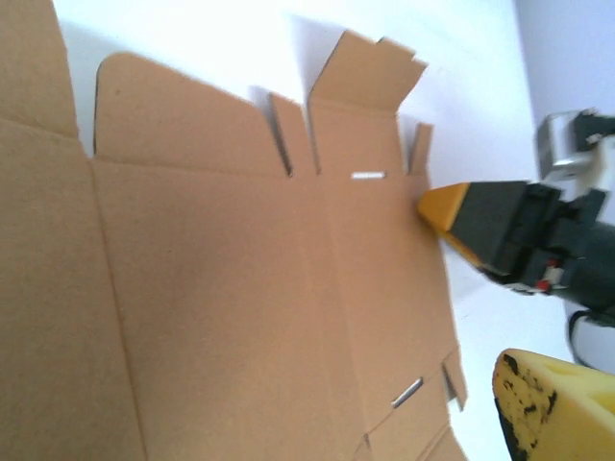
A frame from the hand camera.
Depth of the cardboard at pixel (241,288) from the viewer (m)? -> About 0.17 meters.
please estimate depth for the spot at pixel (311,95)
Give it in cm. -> Its depth is about 22 centimeters.
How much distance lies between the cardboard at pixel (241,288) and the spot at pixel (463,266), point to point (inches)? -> It's about 10 inches.
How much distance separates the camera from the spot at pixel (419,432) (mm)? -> I'd estimate 254 millimeters.
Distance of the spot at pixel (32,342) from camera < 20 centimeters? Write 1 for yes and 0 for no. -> 1
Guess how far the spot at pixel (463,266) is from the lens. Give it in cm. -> 34 centimeters.
